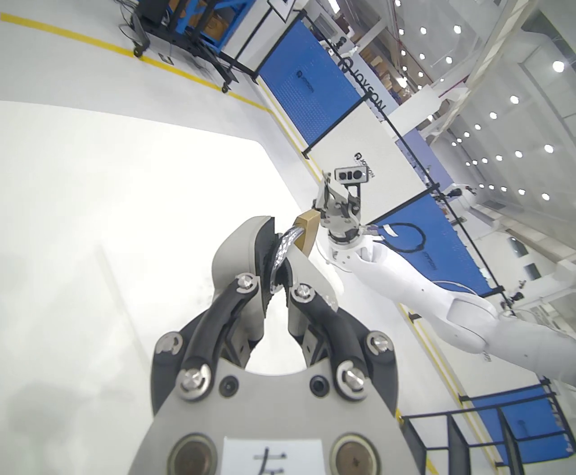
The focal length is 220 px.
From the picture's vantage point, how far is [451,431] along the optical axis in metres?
1.187

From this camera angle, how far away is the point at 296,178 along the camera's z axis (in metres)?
2.652

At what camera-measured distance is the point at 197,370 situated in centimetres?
6.0

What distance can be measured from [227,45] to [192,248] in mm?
3443

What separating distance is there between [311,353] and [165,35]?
2.921 meters

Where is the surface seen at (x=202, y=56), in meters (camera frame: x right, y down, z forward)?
(-0.838, -1.943, 2.211)

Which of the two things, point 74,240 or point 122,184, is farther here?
point 122,184

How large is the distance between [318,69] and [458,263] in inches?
116.23

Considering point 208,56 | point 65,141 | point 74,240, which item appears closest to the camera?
point 74,240

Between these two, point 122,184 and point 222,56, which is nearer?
point 122,184

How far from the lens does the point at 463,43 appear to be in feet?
11.934

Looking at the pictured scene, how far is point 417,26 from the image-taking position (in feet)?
14.219

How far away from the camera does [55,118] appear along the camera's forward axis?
29.5 cm

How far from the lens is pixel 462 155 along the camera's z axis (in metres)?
5.430

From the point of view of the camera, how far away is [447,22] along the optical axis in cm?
360.5

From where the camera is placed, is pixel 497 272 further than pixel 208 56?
Yes

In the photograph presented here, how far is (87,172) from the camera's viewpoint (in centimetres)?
29.8

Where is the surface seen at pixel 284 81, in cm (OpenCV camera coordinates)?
(6.0, -219.1, 295.9)

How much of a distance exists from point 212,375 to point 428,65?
7.208 meters

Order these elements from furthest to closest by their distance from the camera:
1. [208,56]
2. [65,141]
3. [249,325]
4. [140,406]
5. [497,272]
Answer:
[497,272], [208,56], [65,141], [140,406], [249,325]

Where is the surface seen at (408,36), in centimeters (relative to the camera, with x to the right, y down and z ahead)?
(307.3, -482.4, 477.1)

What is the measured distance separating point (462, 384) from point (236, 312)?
15.323 ft

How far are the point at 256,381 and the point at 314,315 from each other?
30 mm
